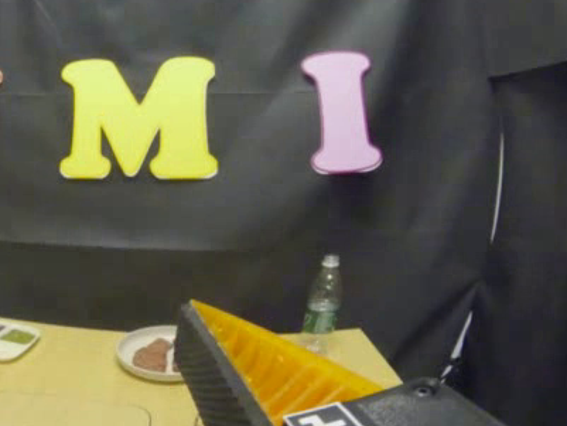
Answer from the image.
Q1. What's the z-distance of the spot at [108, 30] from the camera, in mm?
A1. Its depth is about 900 millimetres.

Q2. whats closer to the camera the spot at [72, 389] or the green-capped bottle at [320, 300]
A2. It's the spot at [72, 389].

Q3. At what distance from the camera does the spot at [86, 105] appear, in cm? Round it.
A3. It's about 90 centimetres away.

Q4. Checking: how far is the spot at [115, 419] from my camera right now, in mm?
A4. It's 564 millimetres away.

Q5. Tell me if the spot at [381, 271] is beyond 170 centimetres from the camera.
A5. nope

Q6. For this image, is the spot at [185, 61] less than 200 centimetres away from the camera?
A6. yep

